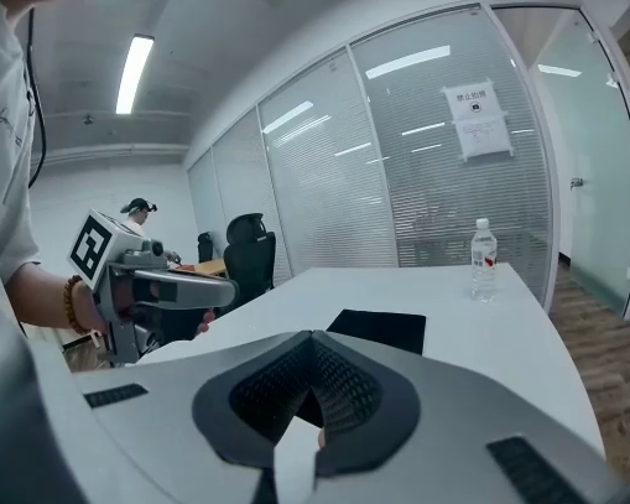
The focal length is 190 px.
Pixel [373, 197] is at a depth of 127.9cm.
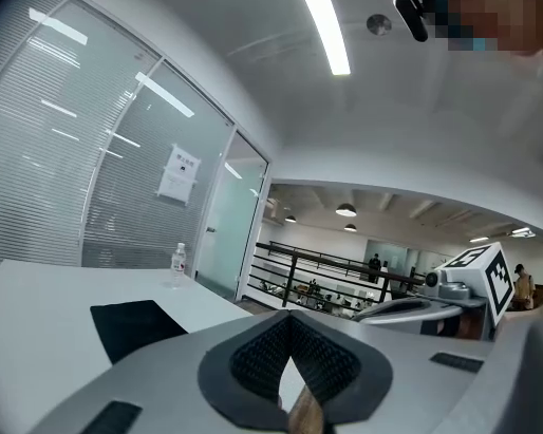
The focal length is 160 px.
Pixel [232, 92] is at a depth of 173.6cm.
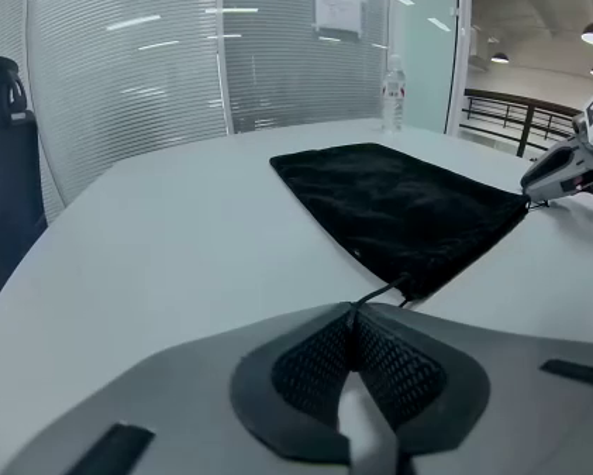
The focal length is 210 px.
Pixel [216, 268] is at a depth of 18.1cm.
